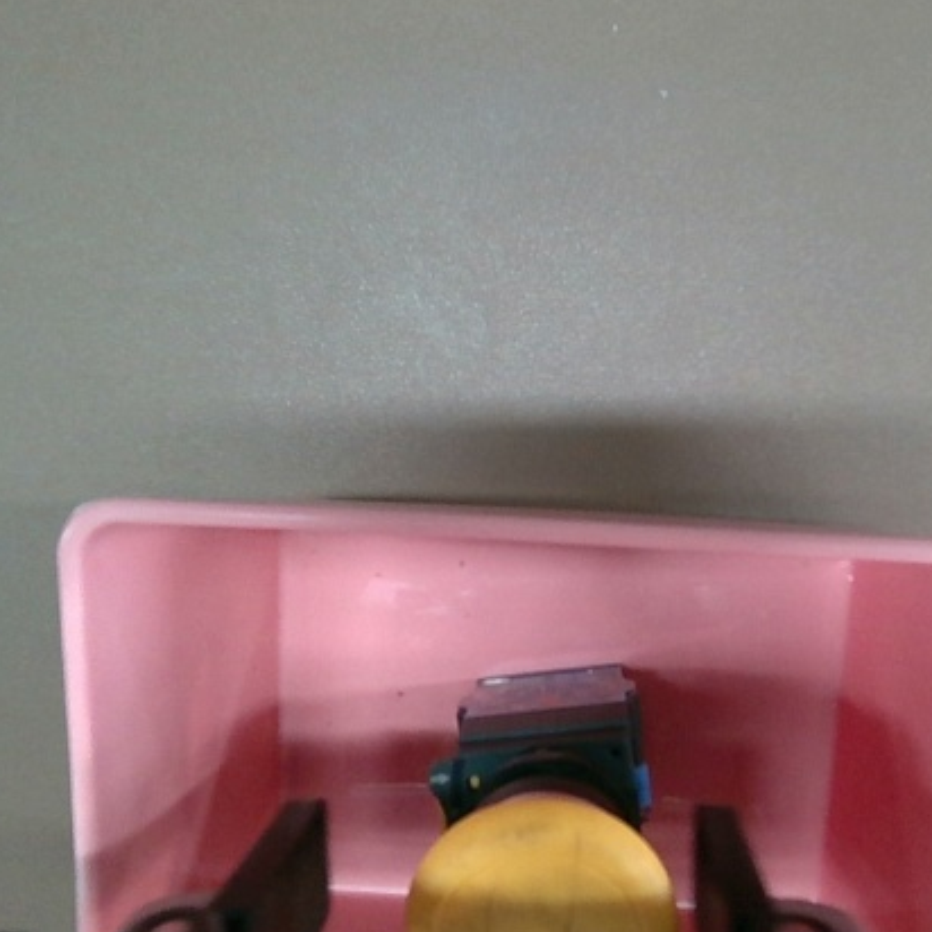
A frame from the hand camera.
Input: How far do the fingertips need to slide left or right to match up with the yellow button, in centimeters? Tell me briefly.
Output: About 0.6cm right.
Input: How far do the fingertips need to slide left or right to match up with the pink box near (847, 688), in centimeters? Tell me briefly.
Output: About 7.3cm right.
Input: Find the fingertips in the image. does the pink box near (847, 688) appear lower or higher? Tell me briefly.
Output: The pink box near (847, 688) is higher in the image.
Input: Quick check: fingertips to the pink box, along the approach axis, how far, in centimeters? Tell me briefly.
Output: 3.6cm or so.
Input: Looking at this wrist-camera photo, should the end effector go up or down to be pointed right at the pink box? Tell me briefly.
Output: Up, in the image.
